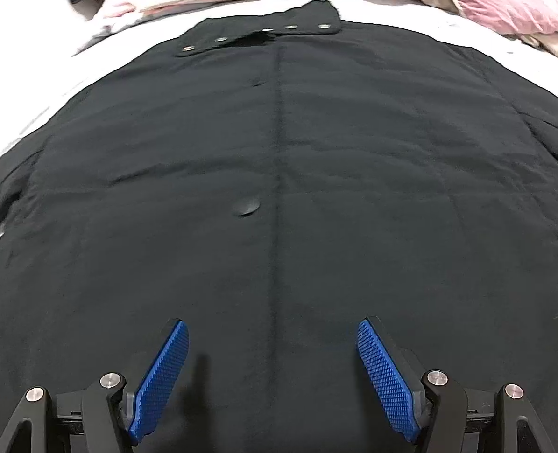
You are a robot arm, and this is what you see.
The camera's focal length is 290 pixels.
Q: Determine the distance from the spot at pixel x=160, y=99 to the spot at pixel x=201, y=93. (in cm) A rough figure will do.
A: Around 5 cm, point to point.
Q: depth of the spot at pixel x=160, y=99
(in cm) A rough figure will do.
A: Approximately 29 cm.
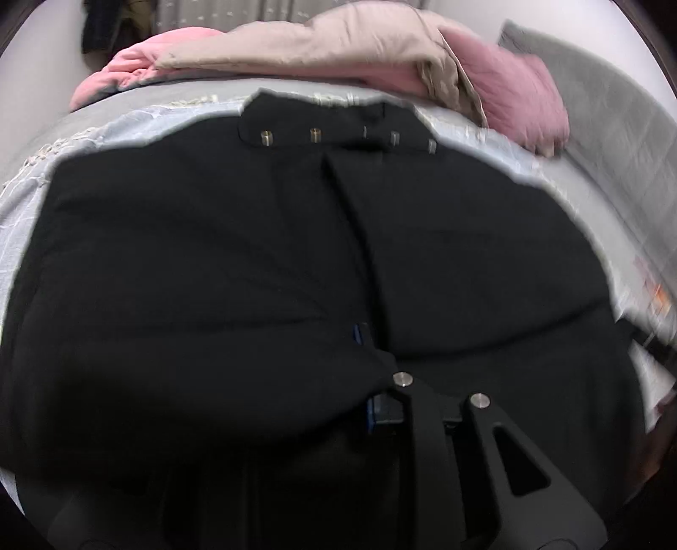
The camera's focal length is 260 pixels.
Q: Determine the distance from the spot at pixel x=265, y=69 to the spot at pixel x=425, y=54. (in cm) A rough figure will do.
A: Around 39 cm, point to point.
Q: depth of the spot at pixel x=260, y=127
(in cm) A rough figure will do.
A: Approximately 23 cm.
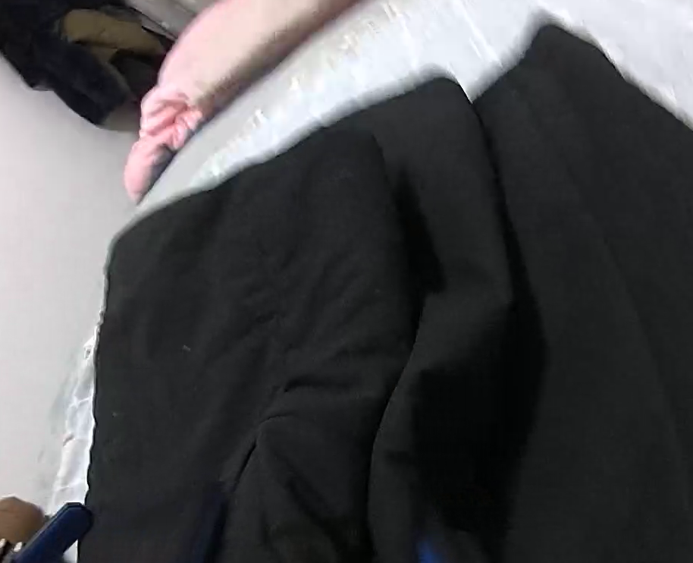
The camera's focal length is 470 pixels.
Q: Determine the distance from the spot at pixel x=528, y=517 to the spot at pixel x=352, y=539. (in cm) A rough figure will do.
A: Around 7 cm, point to point.
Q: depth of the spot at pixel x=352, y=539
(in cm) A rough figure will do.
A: Approximately 12 cm.
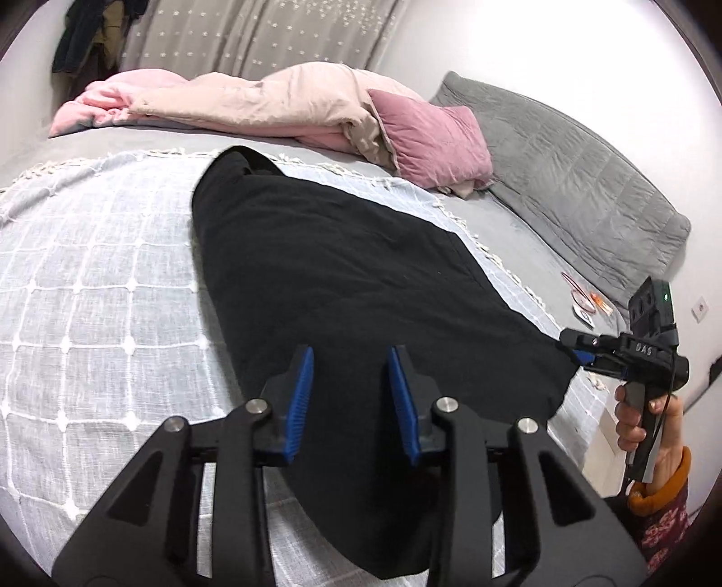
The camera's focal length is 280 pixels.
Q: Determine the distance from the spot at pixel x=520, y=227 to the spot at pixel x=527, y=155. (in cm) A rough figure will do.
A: Around 38 cm, point to point.
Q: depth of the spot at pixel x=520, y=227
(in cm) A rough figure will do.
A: Approximately 115 cm.
